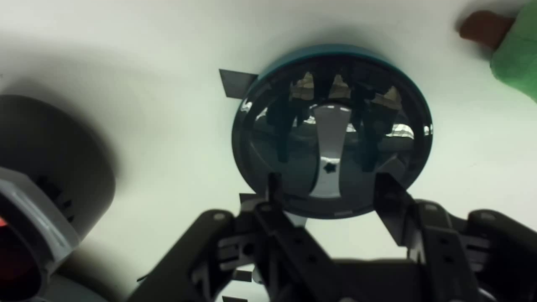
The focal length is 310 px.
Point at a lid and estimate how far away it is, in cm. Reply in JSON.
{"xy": [294, 142], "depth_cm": 17.7}
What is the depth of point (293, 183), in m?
0.193
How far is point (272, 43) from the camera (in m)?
0.177
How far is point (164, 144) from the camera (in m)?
0.226
